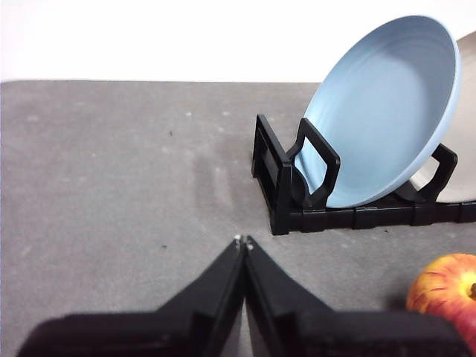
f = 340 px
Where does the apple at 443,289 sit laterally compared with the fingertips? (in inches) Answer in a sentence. Taken left-right from the claw, the apple at 443,289 is located 4.7 in right.
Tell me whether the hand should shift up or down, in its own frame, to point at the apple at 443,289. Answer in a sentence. In the tool frame, pointing straight at the apple at 443,289 requires the gripper to move down.
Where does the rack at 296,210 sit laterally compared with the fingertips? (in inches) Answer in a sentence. Taken left-right from the claw, the rack at 296,210 is located 2.1 in right.
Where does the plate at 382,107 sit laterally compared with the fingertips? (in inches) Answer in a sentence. Taken left-right from the claw, the plate at 382,107 is located 5.7 in right.
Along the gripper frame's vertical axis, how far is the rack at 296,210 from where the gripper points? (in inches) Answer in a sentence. The up/down move of the end effector in its own frame that lines it up with the rack at 296,210 is 2.9 in down.
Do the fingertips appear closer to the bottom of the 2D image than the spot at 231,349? No.
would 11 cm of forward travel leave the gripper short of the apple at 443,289 no
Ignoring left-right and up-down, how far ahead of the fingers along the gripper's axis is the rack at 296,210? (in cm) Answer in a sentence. Ignoring sideways offset, the rack at 296,210 is ahead of the fingertips along the gripper's axis by 18.8 cm.
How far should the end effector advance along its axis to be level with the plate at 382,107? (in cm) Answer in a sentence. Along the tool axis, the plate at 382,107 sits beyond the tool tip by 24.2 cm.
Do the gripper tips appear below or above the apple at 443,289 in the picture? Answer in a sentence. In the picture, the gripper tips are above the apple at 443,289.
